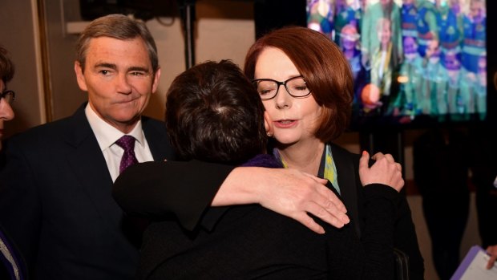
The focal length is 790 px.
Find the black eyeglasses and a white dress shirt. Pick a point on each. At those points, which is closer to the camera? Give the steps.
Black eyeglasses: pixel (274, 87), depth ≈ 166.3 cm
White dress shirt: pixel (113, 136), depth ≈ 184.2 cm
Compare the depths: 166.3 < 184.2
Closer: black eyeglasses
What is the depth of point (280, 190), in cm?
134.8
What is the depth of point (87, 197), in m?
1.74
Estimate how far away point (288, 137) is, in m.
1.68
